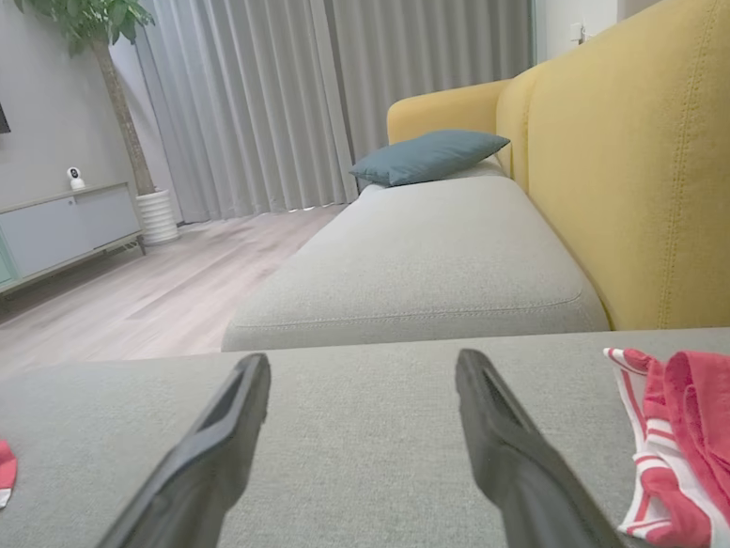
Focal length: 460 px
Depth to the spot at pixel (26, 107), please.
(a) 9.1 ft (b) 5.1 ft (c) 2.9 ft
(a) 9.1 ft
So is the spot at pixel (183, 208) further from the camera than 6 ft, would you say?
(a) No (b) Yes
(b) Yes
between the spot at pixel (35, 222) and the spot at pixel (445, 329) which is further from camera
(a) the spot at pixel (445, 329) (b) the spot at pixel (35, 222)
(b) the spot at pixel (35, 222)
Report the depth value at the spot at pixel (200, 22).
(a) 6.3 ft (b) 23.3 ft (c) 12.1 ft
(c) 12.1 ft
